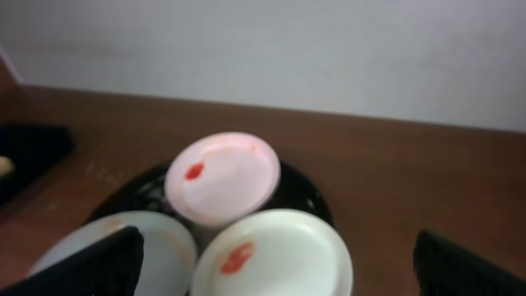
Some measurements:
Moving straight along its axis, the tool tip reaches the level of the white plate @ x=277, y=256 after 0.200 m.
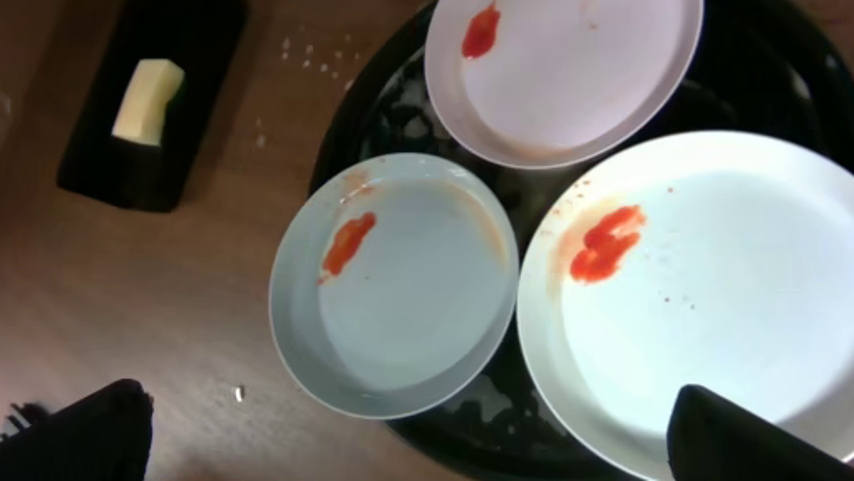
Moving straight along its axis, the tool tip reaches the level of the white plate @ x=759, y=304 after 0.165 m.
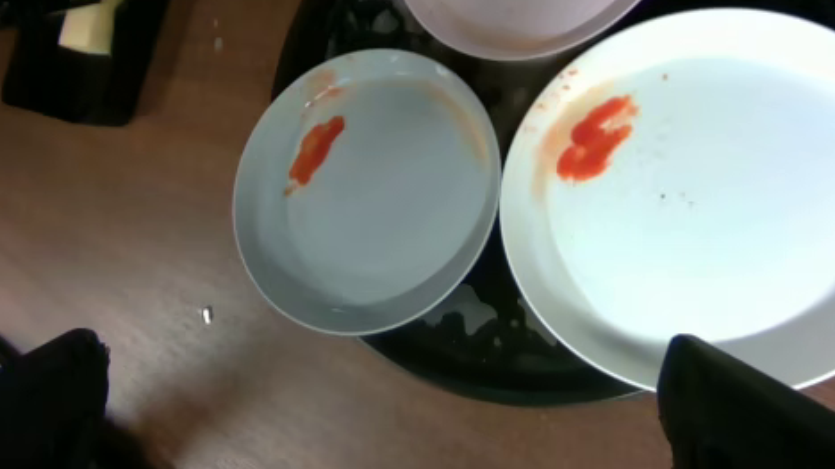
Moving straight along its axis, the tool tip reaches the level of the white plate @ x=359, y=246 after 0.250 m.
